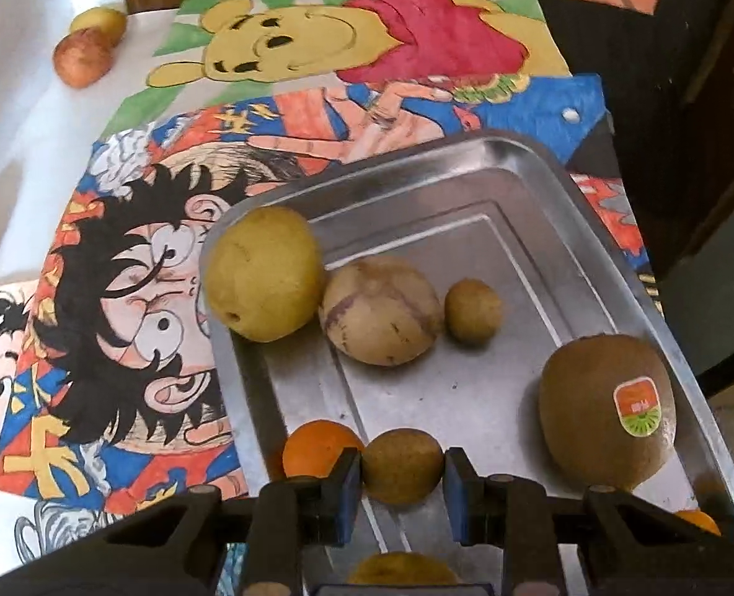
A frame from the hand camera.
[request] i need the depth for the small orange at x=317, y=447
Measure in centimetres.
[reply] Depth: 16.6 cm.
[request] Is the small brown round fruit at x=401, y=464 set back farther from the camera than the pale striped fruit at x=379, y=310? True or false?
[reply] False
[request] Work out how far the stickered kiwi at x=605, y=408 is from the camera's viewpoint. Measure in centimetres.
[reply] Depth: 14.2 cm.
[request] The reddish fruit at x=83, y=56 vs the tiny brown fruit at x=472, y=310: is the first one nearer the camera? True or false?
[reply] False
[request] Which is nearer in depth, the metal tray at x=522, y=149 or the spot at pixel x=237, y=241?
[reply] The spot at pixel x=237, y=241 is the nearer one.
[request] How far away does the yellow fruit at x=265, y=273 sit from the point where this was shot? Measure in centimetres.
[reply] Estimated at 18.3 cm.
